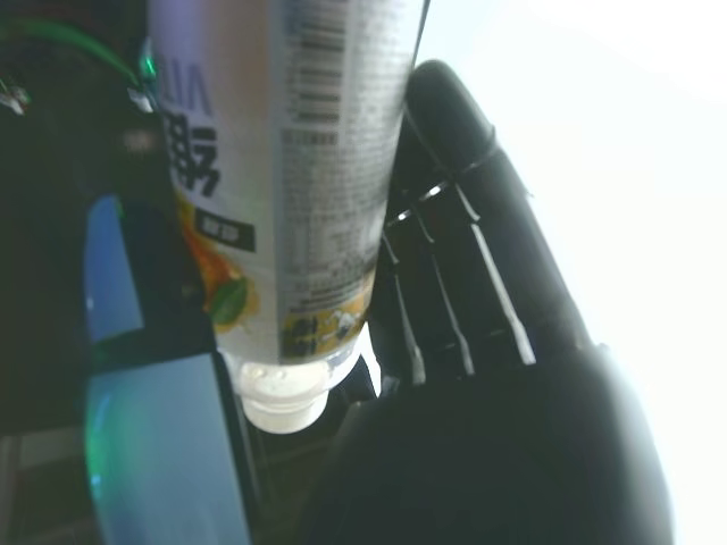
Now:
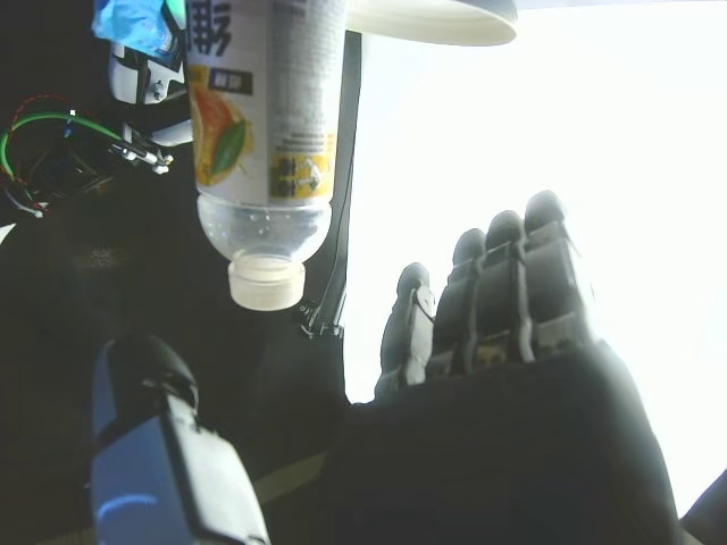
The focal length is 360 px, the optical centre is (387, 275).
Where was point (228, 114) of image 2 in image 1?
moved
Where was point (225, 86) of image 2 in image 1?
moved
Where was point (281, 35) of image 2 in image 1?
moved
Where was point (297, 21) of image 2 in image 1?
moved
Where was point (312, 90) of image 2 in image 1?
moved
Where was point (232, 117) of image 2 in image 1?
moved
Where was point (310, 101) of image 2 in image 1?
moved
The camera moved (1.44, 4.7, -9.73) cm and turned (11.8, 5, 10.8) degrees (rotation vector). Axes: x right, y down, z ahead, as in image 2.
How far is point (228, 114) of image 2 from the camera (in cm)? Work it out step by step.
In image 1: it moved, so can't triangulate
Depth by eye ≈ 12.7 cm
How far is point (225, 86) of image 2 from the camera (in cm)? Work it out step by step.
In image 1: it moved, so can't triangulate
Depth by eye ≈ 12.2 cm
